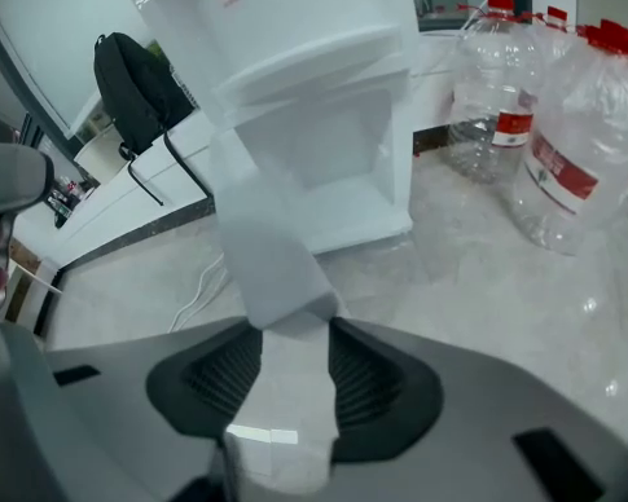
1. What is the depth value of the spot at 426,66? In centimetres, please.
37.7 centimetres or so.
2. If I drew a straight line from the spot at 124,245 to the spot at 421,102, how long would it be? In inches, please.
It's about 66.9 inches.
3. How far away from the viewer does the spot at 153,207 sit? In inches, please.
29.0 inches from the camera.
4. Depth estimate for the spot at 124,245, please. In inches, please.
37.2 inches, roughly.
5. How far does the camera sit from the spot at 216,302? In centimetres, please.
The camera is 57.2 centimetres from the spot at 216,302.
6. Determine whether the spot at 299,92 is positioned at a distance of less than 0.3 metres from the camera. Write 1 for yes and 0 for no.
1
